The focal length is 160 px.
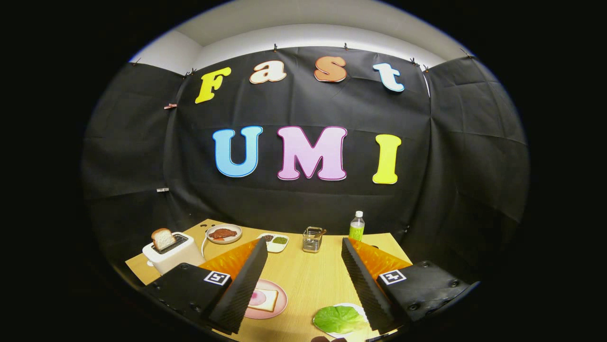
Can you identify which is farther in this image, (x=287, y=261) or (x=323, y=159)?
(x=323, y=159)

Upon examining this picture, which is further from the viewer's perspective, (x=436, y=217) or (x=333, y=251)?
(x=436, y=217)

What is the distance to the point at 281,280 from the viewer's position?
0.415m

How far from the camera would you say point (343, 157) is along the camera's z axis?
0.808 meters

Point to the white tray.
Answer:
(354, 306)

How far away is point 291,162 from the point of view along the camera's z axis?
0.808 metres

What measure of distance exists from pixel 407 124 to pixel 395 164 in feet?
1.091

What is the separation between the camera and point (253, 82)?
762 mm

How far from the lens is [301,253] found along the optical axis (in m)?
0.590

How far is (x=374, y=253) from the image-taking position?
0.338 feet

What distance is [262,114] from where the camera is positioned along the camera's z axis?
787 mm

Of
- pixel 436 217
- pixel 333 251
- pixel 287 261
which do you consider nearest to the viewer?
pixel 287 261

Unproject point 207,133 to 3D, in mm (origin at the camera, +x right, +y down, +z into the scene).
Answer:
(-643, -320, 810)

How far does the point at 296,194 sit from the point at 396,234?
770mm

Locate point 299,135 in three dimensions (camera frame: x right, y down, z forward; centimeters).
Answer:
(-4.5, -25.1, 79.2)

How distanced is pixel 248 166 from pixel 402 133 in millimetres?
958

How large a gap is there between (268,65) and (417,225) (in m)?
1.627

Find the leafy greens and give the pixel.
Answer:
(339,318)

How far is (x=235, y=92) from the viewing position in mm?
771
